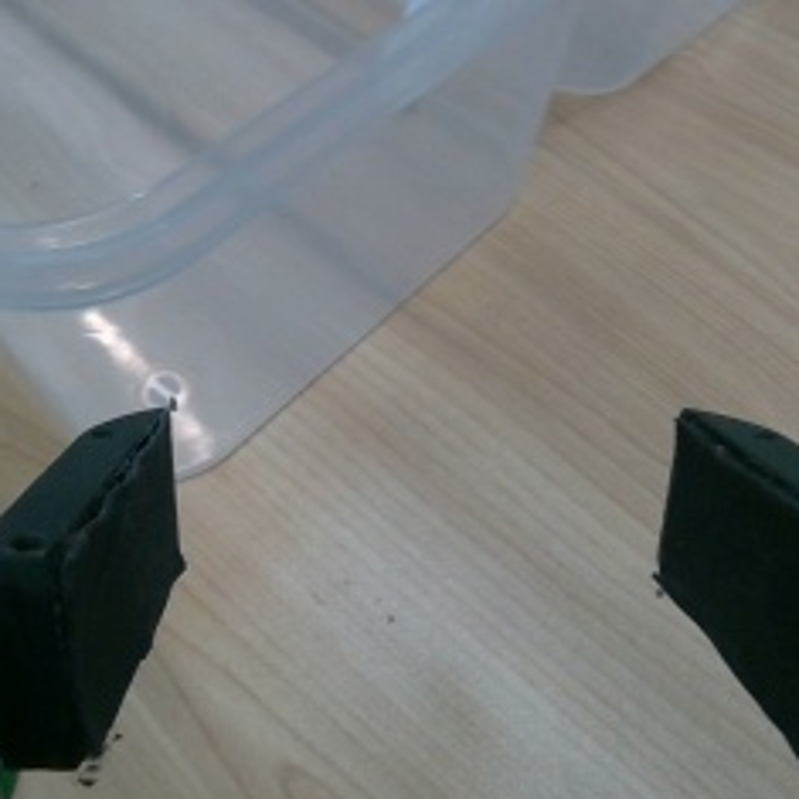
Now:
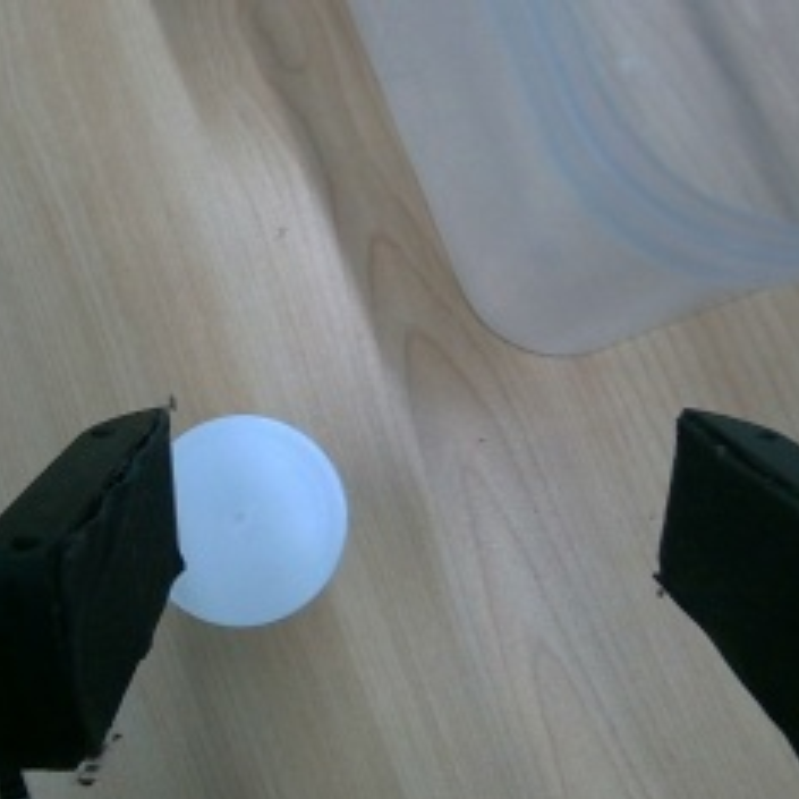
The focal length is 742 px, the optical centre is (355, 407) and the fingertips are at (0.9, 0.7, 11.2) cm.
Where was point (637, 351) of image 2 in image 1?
[271, 439]
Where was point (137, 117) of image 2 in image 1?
out of view
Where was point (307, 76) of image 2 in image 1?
out of view
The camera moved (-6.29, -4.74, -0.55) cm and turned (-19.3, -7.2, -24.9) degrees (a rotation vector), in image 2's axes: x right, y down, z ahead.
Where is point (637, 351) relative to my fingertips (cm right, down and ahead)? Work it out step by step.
Same point in image 1: (271, 439)
Lens distortion: small
With the camera's turn undone = (271, 439) rotated by (19.3, 7.2, 24.9) degrees = (410, 171)
Disparity in x = 410 − 637 = -227 px
Pixels from centre = 410 − 355 = 55 px
Depth = (focal length × move right − pixels from centre × move ahead) / disparity = (742 × (-6.29) − 55 × (-0.55)) / (-227) = (-4667.18 − (-30.25)) / (-227) = -4636.93 / (-227) = 20.4 cm
Right of the camera = (x − centre x) × depth / focal length = (637 − 355) × 20.4 / 742 = 7.8 cm
Down from the camera = (y − centre y) × depth / focal length = (351 − 407) × 20.4 / 742 = -1.5 cm
Offset = (right, down, depth) − fingertips = (7.8, -1.5, 20.4) − (0.9, 0.7, 11.2) = (6.9, -2.2, 9.2) cm
Between the fingers? no
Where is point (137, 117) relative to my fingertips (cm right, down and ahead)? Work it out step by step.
Same point in image 1: out of view, so can't triangulate
Depth ≈ 20.5 cm
Right of the camera = (x − centre x) × depth / focal length = (137 − 355) × 20.5 / 742 = -6.0 cm
Down from the camera = (y − centre y) × depth / focal length = (117 − 407) × 20.5 / 742 = -8.0 cm
Offset = (right, down, depth) − fingertips = (-6.0, -8.0, 20.5) − (0.9, 0.7, 11.2) = (-6.9, -8.7, 9.3) cm
Between the fingers? no
